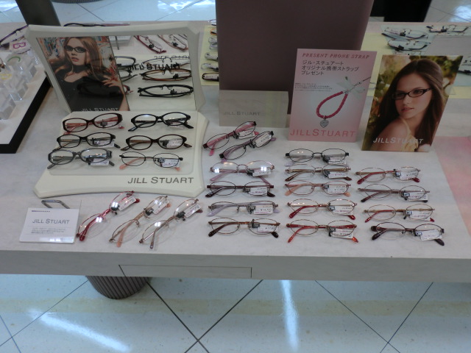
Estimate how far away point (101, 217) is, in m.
0.684
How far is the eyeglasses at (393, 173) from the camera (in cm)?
75.7
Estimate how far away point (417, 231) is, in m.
0.654
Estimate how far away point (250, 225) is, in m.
0.665
